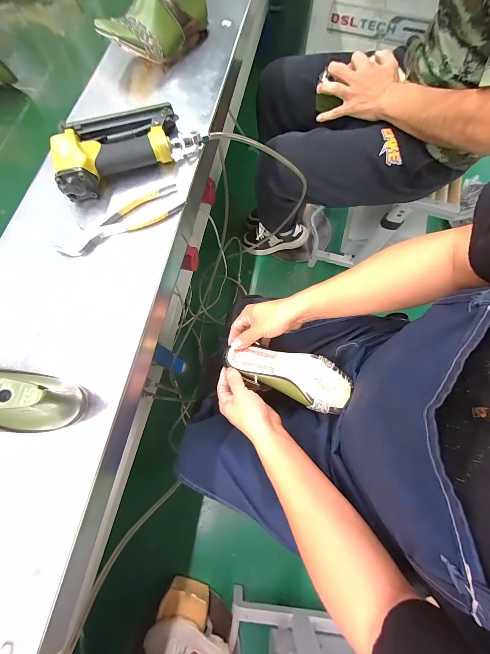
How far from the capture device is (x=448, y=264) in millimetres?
327

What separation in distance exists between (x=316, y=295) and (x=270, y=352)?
0.124 m

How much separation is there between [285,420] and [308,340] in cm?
15.6

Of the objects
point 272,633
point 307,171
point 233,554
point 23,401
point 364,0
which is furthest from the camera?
point 364,0

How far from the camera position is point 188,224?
2.685 feet

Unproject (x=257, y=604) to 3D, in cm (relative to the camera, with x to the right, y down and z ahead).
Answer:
(3.7, 81.3, 75.5)

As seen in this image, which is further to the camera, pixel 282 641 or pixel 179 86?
pixel 282 641

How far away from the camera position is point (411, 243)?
1.162ft

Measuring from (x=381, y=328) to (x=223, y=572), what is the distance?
37.89 inches

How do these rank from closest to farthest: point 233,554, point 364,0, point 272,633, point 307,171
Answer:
point 307,171, point 272,633, point 233,554, point 364,0

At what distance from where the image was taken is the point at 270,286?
1197 mm

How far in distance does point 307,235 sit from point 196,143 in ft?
2.735

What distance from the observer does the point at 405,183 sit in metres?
0.646

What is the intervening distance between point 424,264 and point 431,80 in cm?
55.4

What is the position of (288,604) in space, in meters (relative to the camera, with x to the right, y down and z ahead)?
(0.131, 0.831, 0.772)

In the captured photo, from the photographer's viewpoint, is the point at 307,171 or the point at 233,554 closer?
the point at 307,171

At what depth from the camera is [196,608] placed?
794 millimetres

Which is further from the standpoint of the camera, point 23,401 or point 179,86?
point 179,86

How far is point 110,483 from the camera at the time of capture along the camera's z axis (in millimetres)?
459

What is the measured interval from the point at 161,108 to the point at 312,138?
0.398 metres

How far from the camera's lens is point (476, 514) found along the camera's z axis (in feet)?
0.556

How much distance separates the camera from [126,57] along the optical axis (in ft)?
1.604

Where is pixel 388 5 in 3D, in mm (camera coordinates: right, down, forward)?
(617, -1382, 1110)
